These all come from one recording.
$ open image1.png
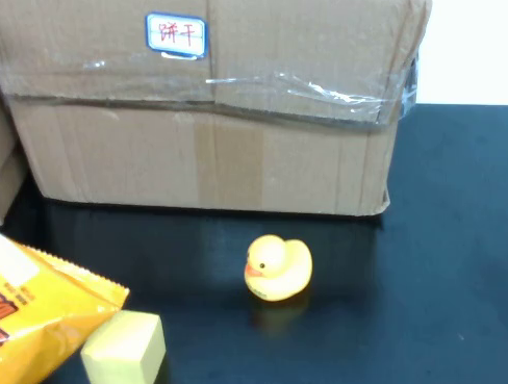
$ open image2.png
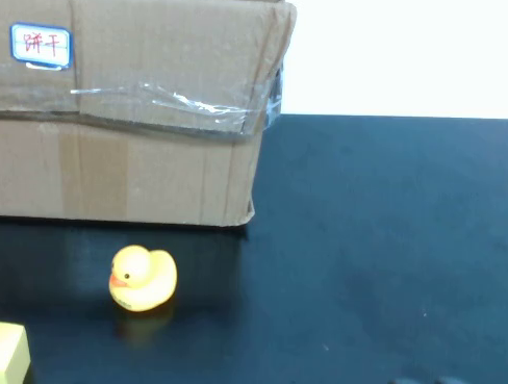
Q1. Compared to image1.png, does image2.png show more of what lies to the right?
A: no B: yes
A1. B

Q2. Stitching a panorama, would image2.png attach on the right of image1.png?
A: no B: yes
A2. B

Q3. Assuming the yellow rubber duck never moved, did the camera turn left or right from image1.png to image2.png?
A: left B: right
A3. B

